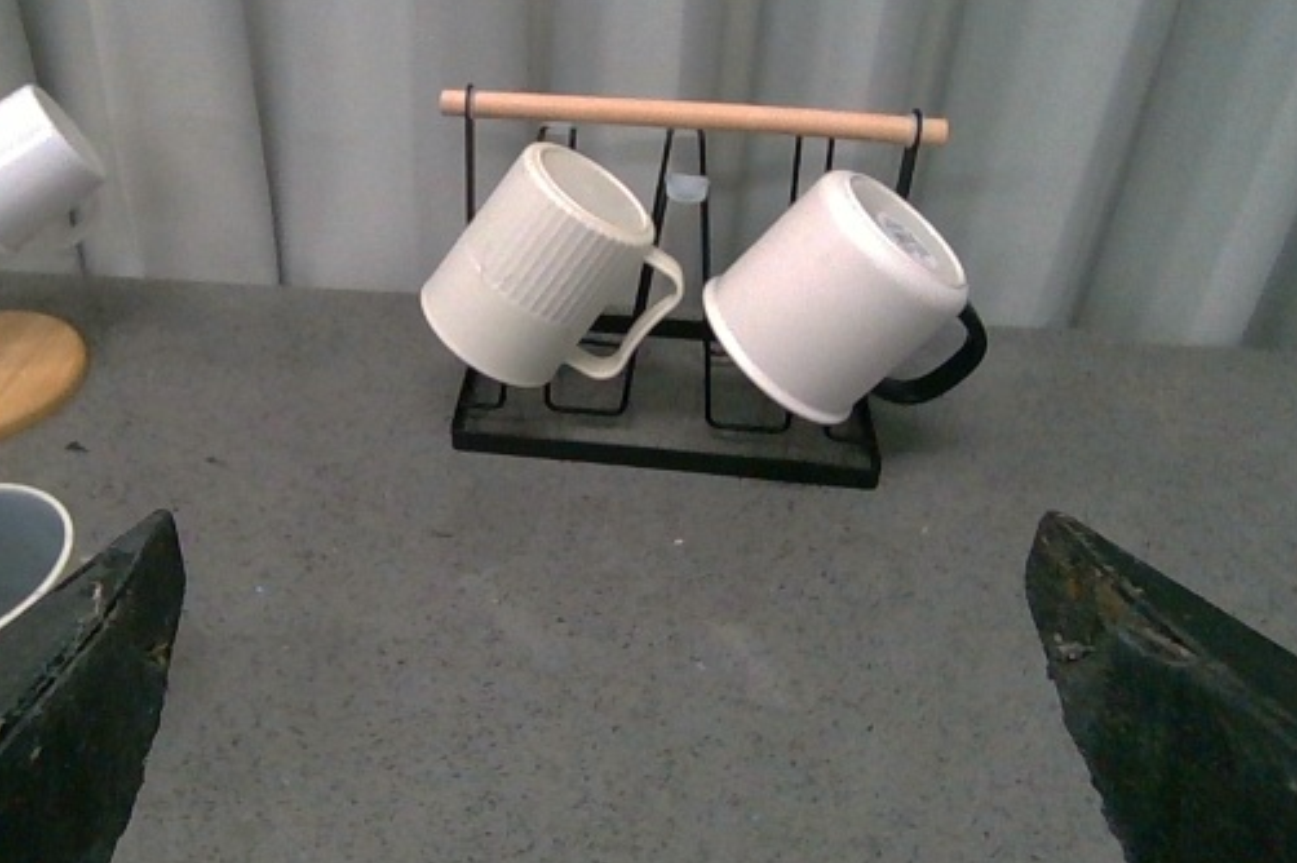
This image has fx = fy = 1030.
Q: Would the cup have to move rightward in the image to sit directly above or below the plain white mug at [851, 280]?
A: yes
Q: After spinning the image half a turn, is the plain white mug on the right-hand side?
A: no
